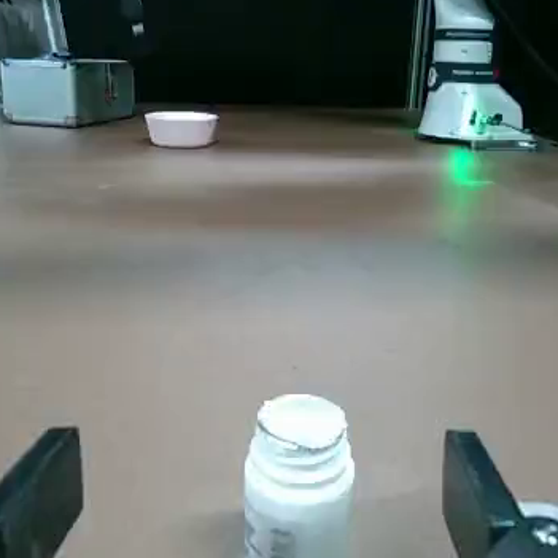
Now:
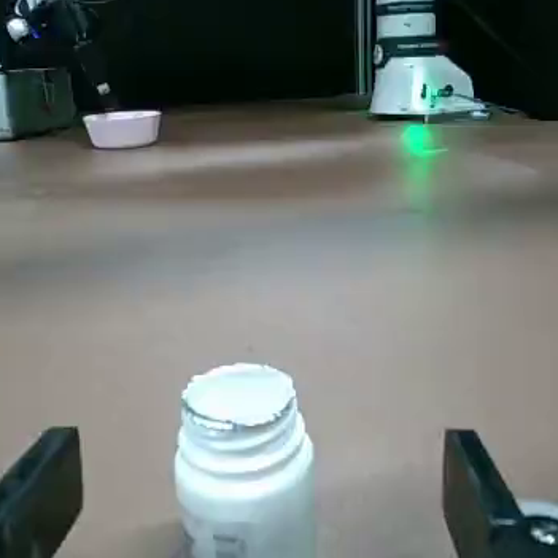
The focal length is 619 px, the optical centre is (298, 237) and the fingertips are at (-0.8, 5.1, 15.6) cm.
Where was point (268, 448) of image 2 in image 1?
[321, 467]
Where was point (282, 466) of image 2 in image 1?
[330, 482]
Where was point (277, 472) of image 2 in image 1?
[326, 486]
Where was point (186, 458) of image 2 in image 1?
[256, 466]
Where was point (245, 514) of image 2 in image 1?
[297, 515]
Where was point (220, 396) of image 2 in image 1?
[288, 421]
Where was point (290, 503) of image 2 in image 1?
[333, 510]
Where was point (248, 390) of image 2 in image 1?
[311, 418]
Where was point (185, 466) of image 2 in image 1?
[254, 472]
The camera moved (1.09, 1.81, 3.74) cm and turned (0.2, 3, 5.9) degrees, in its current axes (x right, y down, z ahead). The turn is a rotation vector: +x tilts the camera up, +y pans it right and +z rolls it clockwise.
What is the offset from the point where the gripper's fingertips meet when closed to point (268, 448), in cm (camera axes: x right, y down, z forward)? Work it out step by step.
In image 1: (321, 467)
Lens distortion: small
With the camera's turn undone = (321, 467) rotated by (-0.2, -3, -5.9) degrees = (312, 467)
Disparity in x = 312 - 268 = 44 px
Pixels from centre = 312 - 298 = 14 px
Depth = (focal length * move right - pixels from centre * move ahead) / disparity = (619 * 1.09 - 14 * 3.74) / 44 = (674.71 - 52.36) / 44 = 622.35 / 44 = 14.1 cm
Right of the camera = (x - centre x) * depth / focal length = (268 - 298) * 14.1 / 619 = -0.7 cm
Down from the camera = (y - centre y) * depth / focal length = (448 - 237) * 14.1 / 619 = 4.8 cm
Offset = (right, down, depth) - fingertips = (-0.7, 4.8, 14.1) - (-0.8, 5.1, 15.6) = (0.1, -0.3, -1.5) cm
Between the fingers? yes
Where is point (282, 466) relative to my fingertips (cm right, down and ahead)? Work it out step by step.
In image 1: (330, 482)
Lens distortion: small
With the camera's turn undone = (330, 482) rotated by (-0.2, -3, -5.9) degrees = (323, 481)
Disparity in x = 323 - 282 = 41 px
Pixels from centre = 323 - 298 = 25 px
Depth = (focal length * move right - pixels from centre * move ahead) / disparity = (619 * 1.09 - 25 * 3.74) / 41 = (674.71 - 93.5) / 41 = 581.21 / 41 = 14.2 cm
Right of the camera = (x - centre x) * depth / focal length = (282 - 298) * 14.2 / 619 = -0.4 cm
Down from the camera = (y - centre y) * depth / focal length = (466 - 237) * 14.2 / 619 = 5.3 cm
Offset = (right, down, depth) - fingertips = (-0.4, 5.3, 14.2) - (-0.8, 5.1, 15.6) = (0.4, 0.2, -1.4) cm
Between the fingers? yes
